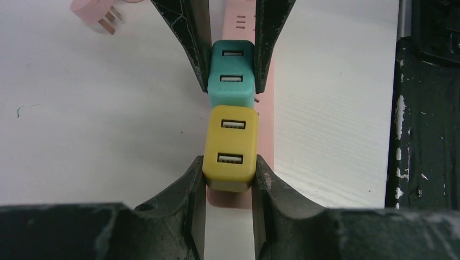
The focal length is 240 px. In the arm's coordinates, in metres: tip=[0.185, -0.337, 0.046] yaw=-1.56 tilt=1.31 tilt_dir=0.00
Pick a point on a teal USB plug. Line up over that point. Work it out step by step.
Teal USB plug: at (232, 81)
Spot straight below the gripper: (230, 159)
Gap right in the image: about 0.000 m
Gap up in the image: about 0.031 m
Image right, in the arm's axes = (cos(yaw), sin(yaw)) = (cos(-1.56), sin(-1.56)) = (0.011, -1.000)
Image up, in the arm's axes = (-sin(yaw), cos(yaw)) = (1.000, 0.011)
Move = gap right * image right + gap up * image up = 0.000 * (0.011, -1.000) + 0.031 * (1.000, 0.011) = (0.031, 0.000) m
Target = tip + move = (0.185, -0.337) + (0.031, 0.000) = (0.216, -0.337) m
Length of the move = sqrt(0.031^2 + 0.000^2) = 0.031 m
Lined up before the move (within 0.02 m)? 0.031 >= 0.02, so no
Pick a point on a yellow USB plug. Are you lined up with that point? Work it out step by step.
Yellow USB plug: at (230, 150)
Spot straight below the gripper: (230, 159)
Gap right in the image: about -0.001 m
Gap up in the image: about -0.006 m, after correcting for the viewing angle (in raw pixels, the point is above the landing spot)
Image right, in the arm's axes = (cos(yaw), sin(yaw)) = (cos(-1.56), sin(-1.56)) = (0.011, -1.000)
Image up, in the arm's axes = (-sin(yaw), cos(yaw)) = (1.000, 0.011)
Move = gap right * image right + gap up * image up = -0.001 * (0.011, -1.000) + (-0.006) * (1.000, 0.011) = (-0.006, 0.001) m
Target = tip + move = (0.185, -0.337) + (-0.006, 0.001) = (0.179, -0.336) m
Length of the move = sqrt((-0.006)^2 + 0.001^2) = 0.006 m
Lined up (within 0.02 m)? 0.006 < 0.02, so yes
